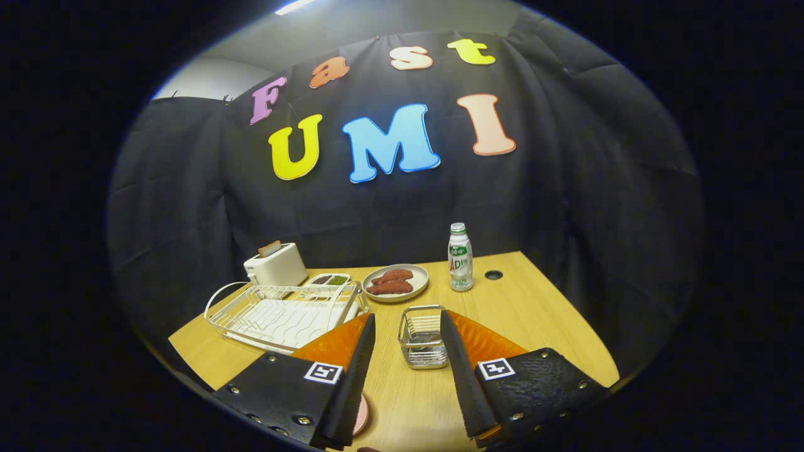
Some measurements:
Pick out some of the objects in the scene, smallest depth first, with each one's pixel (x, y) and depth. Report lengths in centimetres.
1. metal wire basket: [419, 339], 33.8 cm
2. white dish rack: [281, 319], 44.3 cm
3. white green bottle: [459, 247], 48.7 cm
4. brown meat piece: [399, 286], 57.0 cm
5. round plate: [420, 279], 61.4 cm
6. colorful letter: [492, 139], 62.8 cm
7. white toaster: [285, 266], 63.5 cm
8. brown meat piece: [395, 274], 63.9 cm
9. colorful letter: [407, 130], 67.0 cm
10. colorful letter: [285, 169], 77.1 cm

